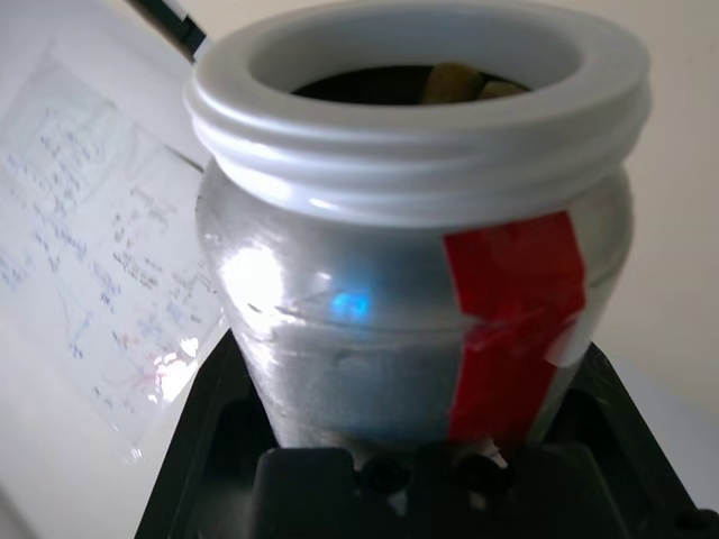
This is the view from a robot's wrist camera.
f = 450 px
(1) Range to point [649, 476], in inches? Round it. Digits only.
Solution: 3
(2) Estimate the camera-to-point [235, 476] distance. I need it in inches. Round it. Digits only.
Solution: 3
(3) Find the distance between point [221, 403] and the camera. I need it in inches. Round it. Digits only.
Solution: 3
